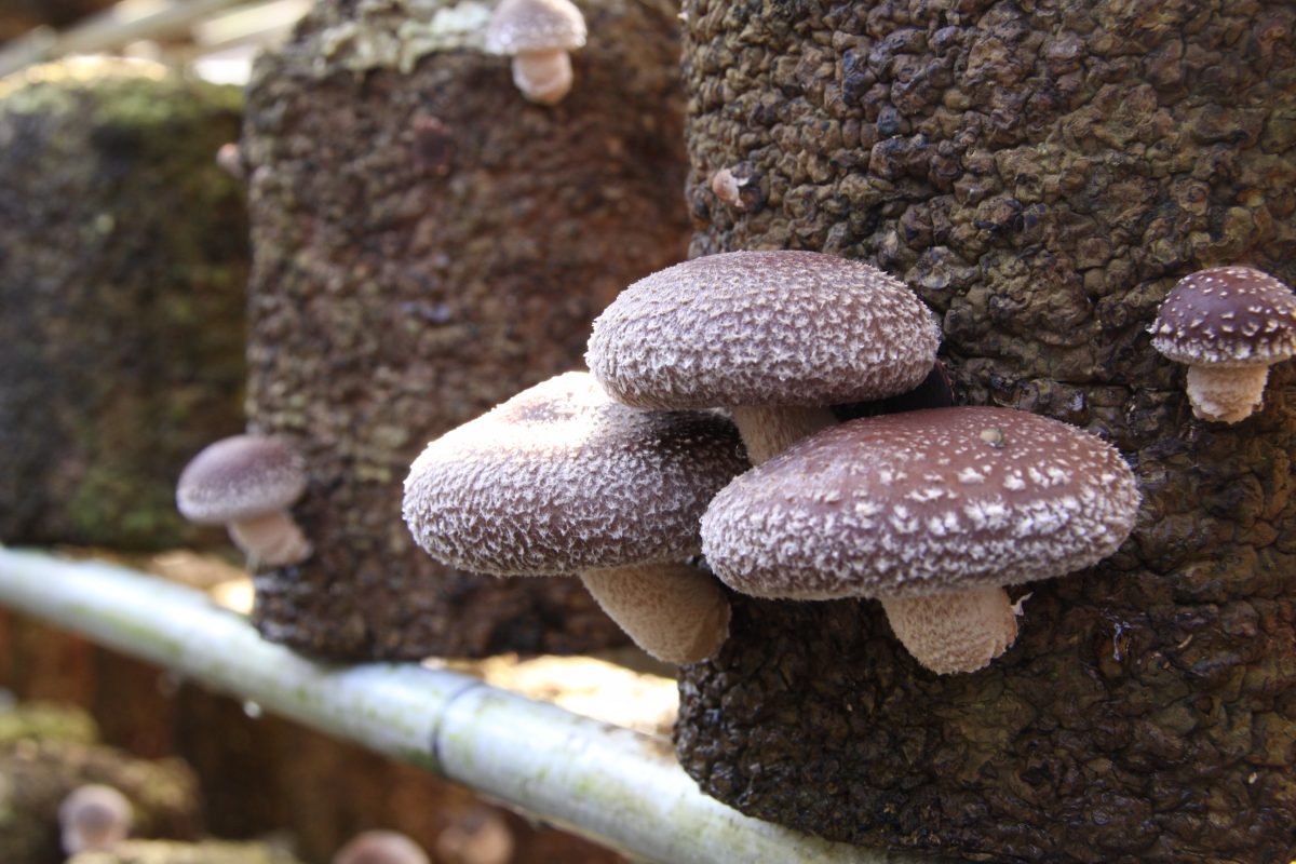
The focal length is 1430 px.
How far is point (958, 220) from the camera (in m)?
0.219
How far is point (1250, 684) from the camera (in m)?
0.213
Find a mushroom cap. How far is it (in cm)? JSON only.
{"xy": [920, 505], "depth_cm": 18.0}
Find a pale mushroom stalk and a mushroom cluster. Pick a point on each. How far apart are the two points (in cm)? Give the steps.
Pale mushroom stalk: pixel (663, 608), depth ≈ 24.4 cm
Mushroom cluster: pixel (804, 485), depth ≈ 18.7 cm
Offset in the image plane ≈ 2.9 cm
Depth offset = 24.4 - 18.7 = 5.7 cm
Distance = √(offset in the image plane² + depth offset²) = √(2.9² + 5.7²) = 6.4 cm
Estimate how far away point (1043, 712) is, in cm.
22.4
